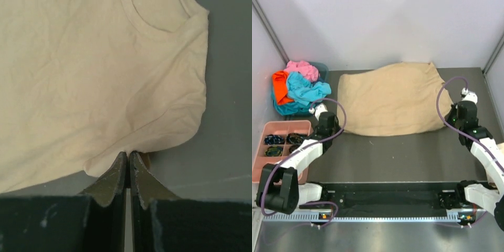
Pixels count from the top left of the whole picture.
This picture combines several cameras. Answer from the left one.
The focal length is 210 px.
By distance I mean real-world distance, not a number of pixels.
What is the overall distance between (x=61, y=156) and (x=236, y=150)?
0.26 m

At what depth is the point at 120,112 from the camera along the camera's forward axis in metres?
0.31

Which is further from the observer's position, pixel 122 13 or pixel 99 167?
pixel 122 13

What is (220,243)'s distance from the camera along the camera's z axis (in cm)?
2.9

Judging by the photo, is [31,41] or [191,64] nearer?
[191,64]

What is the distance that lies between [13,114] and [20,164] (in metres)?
0.09

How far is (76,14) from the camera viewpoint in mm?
361

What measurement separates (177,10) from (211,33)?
6.0cm

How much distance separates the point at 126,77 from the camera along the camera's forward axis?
312mm

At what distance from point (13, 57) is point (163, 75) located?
0.29 m

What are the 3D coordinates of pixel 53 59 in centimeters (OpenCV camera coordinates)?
(-12.8, -11.7, 36.7)

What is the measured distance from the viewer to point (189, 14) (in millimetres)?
288

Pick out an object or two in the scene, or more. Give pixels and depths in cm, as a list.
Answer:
- tan hem (94, 167): 29.6 cm

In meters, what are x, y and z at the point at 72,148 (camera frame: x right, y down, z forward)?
(-0.085, 0.036, 0.334)

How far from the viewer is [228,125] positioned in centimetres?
27.0

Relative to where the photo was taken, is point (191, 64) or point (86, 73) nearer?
point (191, 64)

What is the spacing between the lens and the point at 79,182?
0.33 m

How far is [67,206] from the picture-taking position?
0.108ft
